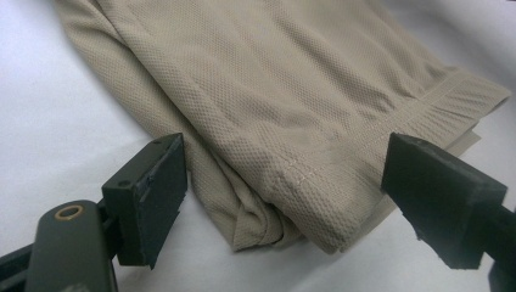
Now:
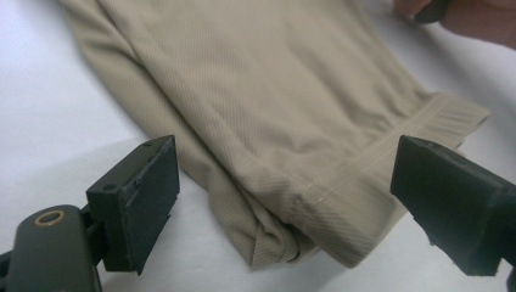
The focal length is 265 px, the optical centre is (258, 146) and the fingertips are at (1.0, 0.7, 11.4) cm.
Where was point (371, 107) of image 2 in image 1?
[372, 85]
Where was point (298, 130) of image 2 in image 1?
[285, 106]
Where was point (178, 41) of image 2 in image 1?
[163, 22]
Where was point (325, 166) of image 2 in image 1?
[312, 145]
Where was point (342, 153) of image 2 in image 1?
[332, 134]
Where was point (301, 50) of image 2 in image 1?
[293, 26]
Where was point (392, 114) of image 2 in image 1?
[396, 94]
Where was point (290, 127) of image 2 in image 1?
[276, 101]
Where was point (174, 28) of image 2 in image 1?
[160, 9]
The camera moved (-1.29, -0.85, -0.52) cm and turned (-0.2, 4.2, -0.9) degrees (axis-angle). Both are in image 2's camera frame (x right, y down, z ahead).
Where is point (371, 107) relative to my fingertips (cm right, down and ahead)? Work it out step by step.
Same point in image 1: (372, 85)
Lens distortion: small
With the camera's turn undone = (372, 85) rotated by (0.2, -4.2, 0.9) degrees = (351, 87)
Parallax in x = 351 - 371 = -20 px
Pixels from centre = 351 - 258 = 93 px
Depth = (focal length × move right - pixels from centre × move ahead) / parallax = (265 × (-1.29) - 93 × (-0.52)) / (-20) = (-341.85 - (-48.36)) / (-20) = -293.49 / (-20) = 14.7 cm
Right of the camera = (x - centre x) × depth / focal length = (371 - 258) × 14.7 / 265 = 6.3 cm
Down from the camera = (y - centre y) × depth / focal length = (107 - 146) × 14.7 / 265 = -2.2 cm
From the fingertips = (right, down, depth) - fingertips = (6.3, -2.2, 14.7) - (1.0, 0.7, 11.4) = (5.3, -2.9, 3.3) cm
Between the fingers? no
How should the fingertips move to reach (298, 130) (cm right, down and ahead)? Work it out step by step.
Same point in image 1: (285, 106)
Lens distortion: small
With the camera's turn undone = (285, 106) rotated by (0.2, -4.2, 0.9) degrees = (266, 106)
Parallax in x = 266 - 298 = -32 px
Pixels from centre = 266 - 258 = 8 px
Depth = (focal length × move right - pixels from centre × move ahead) / parallax = (265 × (-1.29) - 8 × (-0.52)) / (-32) = (-341.85 - (-4.16)) / (-32) = -337.69 / (-32) = 10.6 cm
Right of the camera = (x - centre x) × depth / focal length = (298 - 258) × 10.6 / 265 = 1.6 cm
Down from the camera = (y - centre y) × depth / focal length = (130 - 146) × 10.6 / 265 = -0.6 cm
From the fingertips = (right, down, depth) - fingertips = (1.6, -0.6, 10.6) - (1.0, 0.7, 11.4) = (0.6, -1.3, -0.8) cm
Between the fingers? maybe
